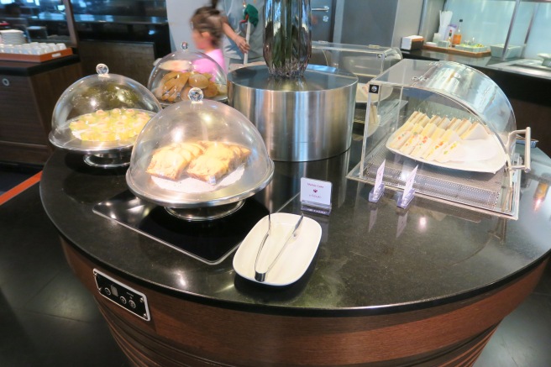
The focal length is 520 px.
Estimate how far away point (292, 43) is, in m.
1.546
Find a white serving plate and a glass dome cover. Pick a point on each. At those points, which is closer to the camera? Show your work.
White serving plate: pixel (474, 157), depth ≈ 141.8 cm
Glass dome cover: pixel (198, 157), depth ≈ 122.7 cm
Compare the depths: 122.7 < 141.8
Answer: glass dome cover
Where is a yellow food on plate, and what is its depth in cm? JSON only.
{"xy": [109, 124], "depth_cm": 150.5}
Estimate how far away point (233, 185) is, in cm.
119.6
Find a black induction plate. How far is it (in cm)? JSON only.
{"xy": [181, 229], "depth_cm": 121.4}
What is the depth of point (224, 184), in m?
1.194
